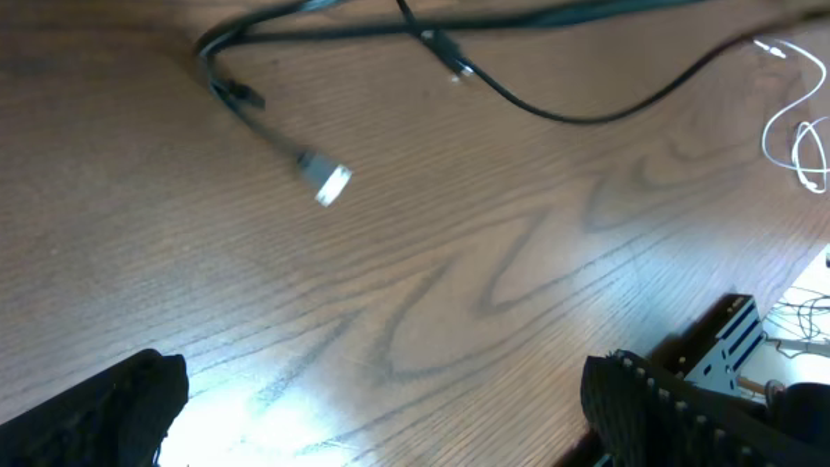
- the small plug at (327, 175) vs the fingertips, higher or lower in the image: higher
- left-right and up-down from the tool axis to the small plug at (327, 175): 3.8 centimetres to the left, 3.1 centimetres down
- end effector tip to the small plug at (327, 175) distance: 20.5 centimetres
